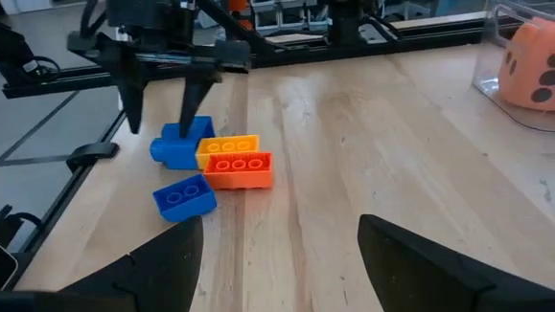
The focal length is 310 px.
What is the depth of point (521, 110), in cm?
34.7
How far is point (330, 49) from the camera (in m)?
0.533
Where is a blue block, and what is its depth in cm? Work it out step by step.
Location: (185, 200)
Opposite edges: (159, 209), (212, 189)
Span in pixels = sqrt((212 - 159)^2 + (209 - 189)^2) = 57 px
True span: about 4.9 cm
Depth = focal length * true span / span in pixels = 310 * 4.9 / 57 = 26.6 cm
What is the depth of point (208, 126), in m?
0.355
